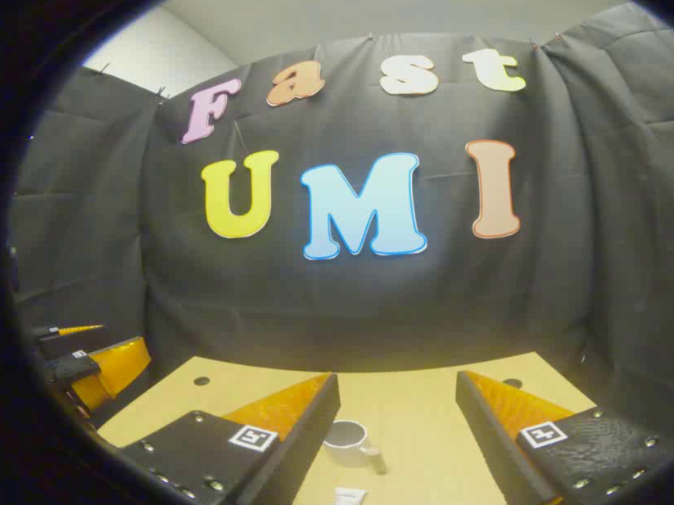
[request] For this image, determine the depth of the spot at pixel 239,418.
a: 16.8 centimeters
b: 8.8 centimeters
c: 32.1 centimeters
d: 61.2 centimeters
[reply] b
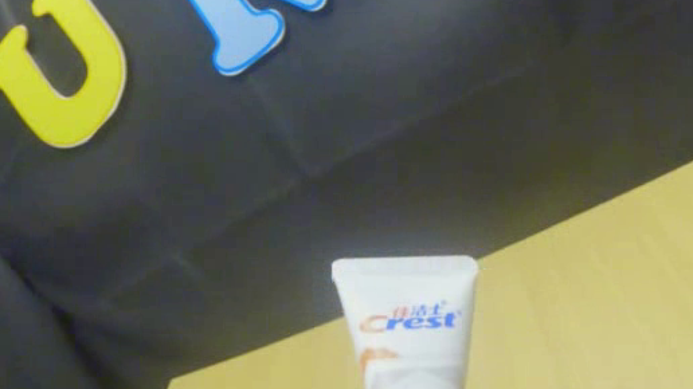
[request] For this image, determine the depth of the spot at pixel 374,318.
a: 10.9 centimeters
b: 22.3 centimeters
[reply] a
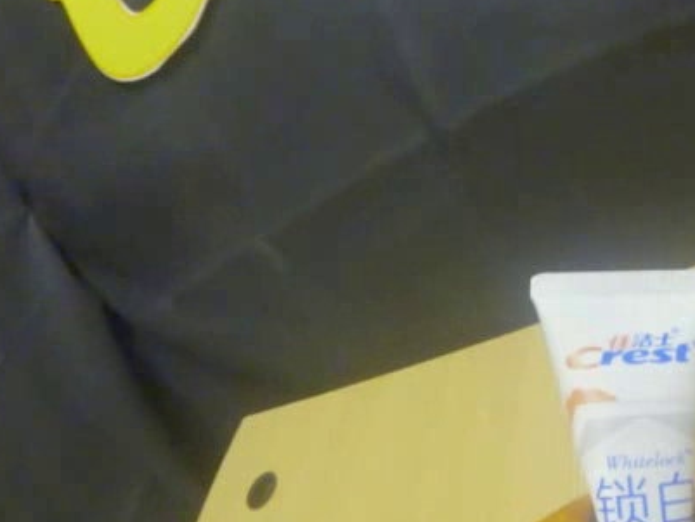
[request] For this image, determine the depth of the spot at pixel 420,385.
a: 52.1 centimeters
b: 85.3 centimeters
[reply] a
